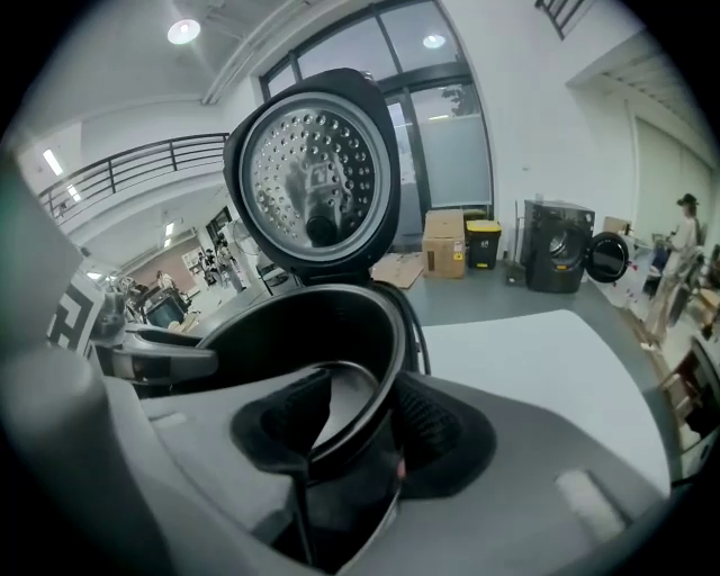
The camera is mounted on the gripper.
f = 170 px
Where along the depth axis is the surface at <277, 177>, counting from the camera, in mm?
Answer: 200
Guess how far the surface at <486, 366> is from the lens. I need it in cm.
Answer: 26.6
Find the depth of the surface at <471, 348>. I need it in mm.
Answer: 309
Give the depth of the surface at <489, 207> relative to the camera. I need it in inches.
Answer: 76.0
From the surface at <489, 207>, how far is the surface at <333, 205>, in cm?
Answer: 272.4
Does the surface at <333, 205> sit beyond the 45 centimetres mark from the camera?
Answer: no
